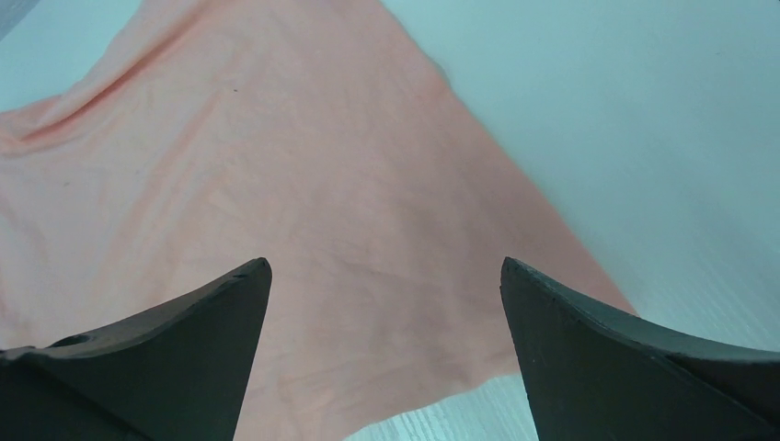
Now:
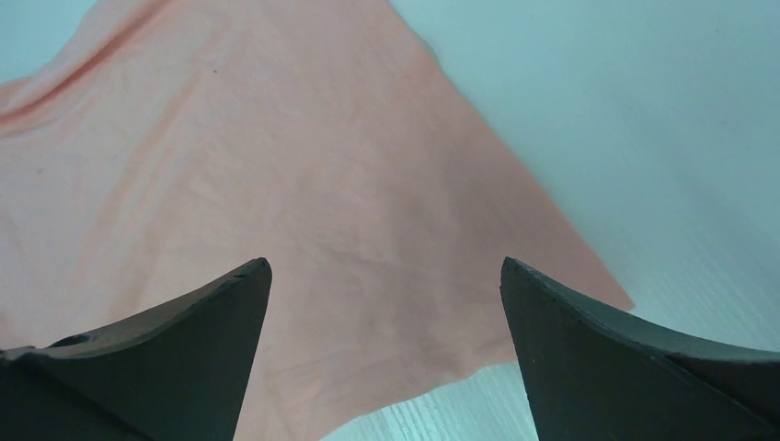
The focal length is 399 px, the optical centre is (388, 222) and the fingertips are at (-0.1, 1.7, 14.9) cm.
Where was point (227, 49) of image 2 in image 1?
[247, 69]
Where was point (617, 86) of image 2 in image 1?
[623, 103]
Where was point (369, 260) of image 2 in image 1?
[381, 272]
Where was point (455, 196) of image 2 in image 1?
[465, 211]
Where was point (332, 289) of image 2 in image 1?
[345, 300]
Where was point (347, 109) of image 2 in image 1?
[361, 127]
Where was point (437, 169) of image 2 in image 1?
[447, 185]
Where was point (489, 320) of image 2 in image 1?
[498, 331]
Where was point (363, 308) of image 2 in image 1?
[375, 318]
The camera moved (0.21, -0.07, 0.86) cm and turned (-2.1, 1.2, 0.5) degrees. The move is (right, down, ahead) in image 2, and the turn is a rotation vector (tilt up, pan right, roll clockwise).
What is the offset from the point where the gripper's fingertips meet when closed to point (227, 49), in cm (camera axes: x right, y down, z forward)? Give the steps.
Same point in image 1: (247, 69)
Lens distortion: small
With the camera's turn undone = (247, 69) rotated by (2.1, -1.2, -0.5) degrees = (234, 52)
Disparity in x = 234 - 227 = 7 px, too small to triangulate
Depth by eye ≈ 29.0 cm
Right of the camera ≈ -11.8 cm
Down from the camera ≈ -12.7 cm
Offset = (right, down, depth) - fingertips = (-11.8, -12.7, 29.0) - (-0.1, 1.7, 14.9) = (-11.7, -14.4, 14.1) cm
Would the fingertips close on that exact spot? no
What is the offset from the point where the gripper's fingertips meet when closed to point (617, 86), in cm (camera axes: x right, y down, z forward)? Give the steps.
Same point in image 1: (623, 103)
Lens distortion: small
With the camera's turn undone = (623, 103) rotated by (2.1, -1.2, -0.5) degrees = (613, 86)
Disparity in x = 613 - 617 = -4 px, too small to triangulate
Depth by eye ≈ 19.5 cm
Right of the camera ≈ 11.4 cm
Down from the camera ≈ -6.7 cm
Offset = (right, down, depth) - fingertips = (11.4, -6.7, 19.5) - (-0.1, 1.7, 14.9) = (11.5, -8.4, 4.6) cm
Would the fingertips close on that exact spot? no
